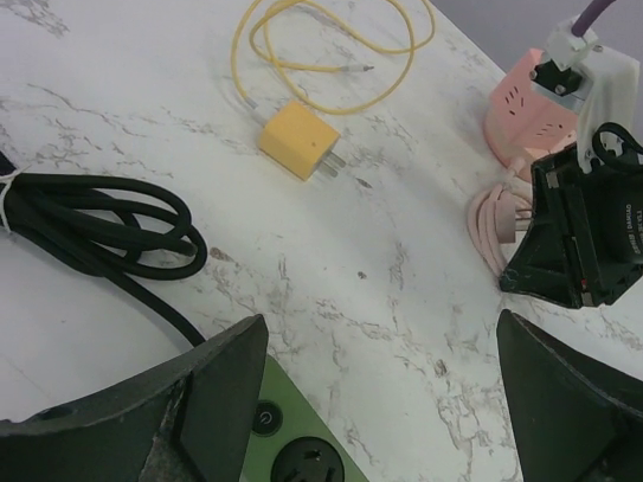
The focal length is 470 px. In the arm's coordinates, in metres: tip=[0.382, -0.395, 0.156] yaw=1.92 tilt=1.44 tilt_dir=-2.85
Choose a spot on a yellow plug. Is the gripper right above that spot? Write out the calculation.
Yellow plug: at (296, 136)
Going straight down, the gripper lands at: (295, 409)
Gap right in the image ~ -0.019 m
Gap up in the image ~ 0.181 m
Image right, in the arm's axes = (cos(yaw), sin(yaw)) = (cos(1.92), sin(1.92)) = (-0.342, 0.940)
Image up, in the arm's axes = (-sin(yaw), cos(yaw)) = (-0.940, -0.342)
Move = gap right * image right + gap up * image up = -0.019 * (-0.342, 0.940) + 0.181 * (-0.940, -0.342) = (-0.164, -0.080) m
Goal = tip + move = (0.382, -0.395) + (-0.164, -0.080) = (0.218, -0.475) m
Distance to move = sqrt((-0.164)**2 + (-0.080)**2) = 0.182 m
Lined up (within 0.02 m)? 0.182 >= 0.02, so no
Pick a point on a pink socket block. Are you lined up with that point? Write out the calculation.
Pink socket block: at (527, 127)
Going straight down, the gripper lands at: (295, 409)
Gap right in the image ~ 0.170 m
Gap up in the image ~ 0.250 m
Image right, in the arm's axes = (cos(yaw), sin(yaw)) = (cos(1.92), sin(1.92)) = (-0.342, 0.940)
Image up, in the arm's axes = (-sin(yaw), cos(yaw)) = (-0.940, -0.342)
Move = gap right * image right + gap up * image up = 0.170 * (-0.342, 0.940) + 0.250 * (-0.940, -0.342) = (-0.293, 0.074) m
Goal = tip + move = (0.382, -0.395) + (-0.293, 0.074) = (0.089, -0.321) m
Distance to move = sqrt((-0.293)**2 + 0.074**2) = 0.302 m
Lined up (within 0.02 m)? 0.302 >= 0.02, so no
